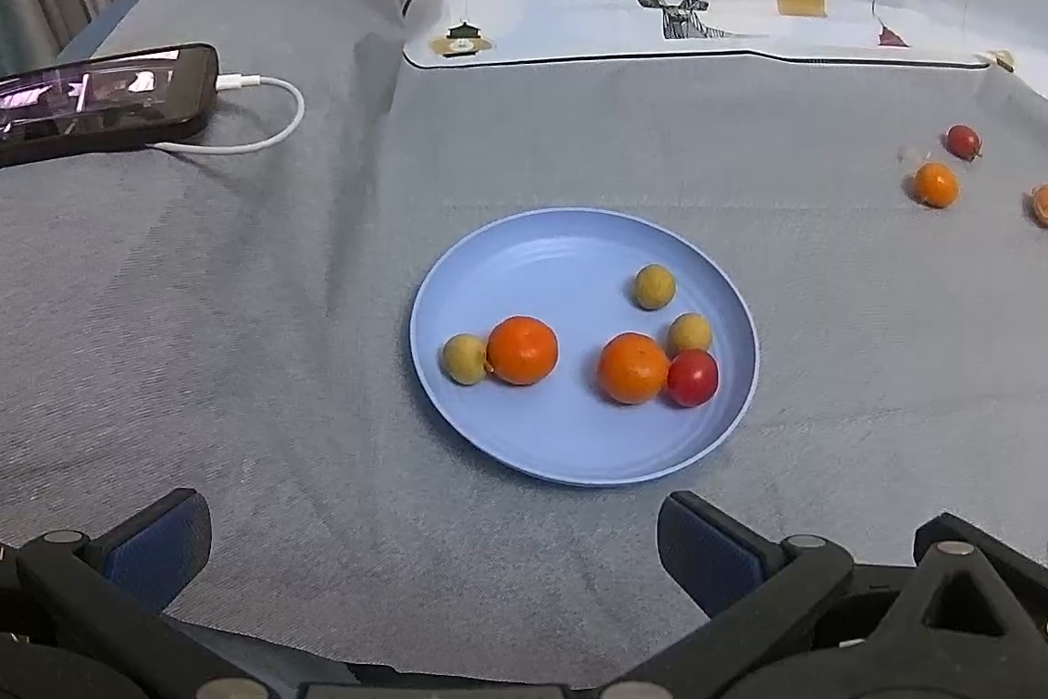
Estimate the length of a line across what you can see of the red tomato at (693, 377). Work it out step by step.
Actual size ≈ 3.1 cm
Edge pixels: (688, 408), (698, 350)
Apparent size = √((698 − 688)² + (408 − 350)²) = 59 px
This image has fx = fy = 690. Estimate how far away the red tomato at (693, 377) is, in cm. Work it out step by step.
Distance = focal length × actual size ÷ apparent size = 690 × 3.1 ÷ 59 = 36.3 cm
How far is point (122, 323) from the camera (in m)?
0.254
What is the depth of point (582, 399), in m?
0.372
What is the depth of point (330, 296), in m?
0.388
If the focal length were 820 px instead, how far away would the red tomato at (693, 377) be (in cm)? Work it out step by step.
Distance = focal length × actual size ÷ apparent size = 820 × 3.1 ÷ 59 = 43.1 cm
